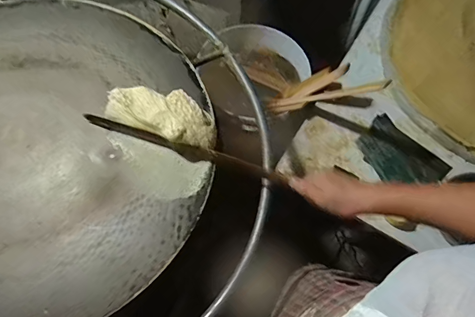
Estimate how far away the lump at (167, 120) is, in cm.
57.5
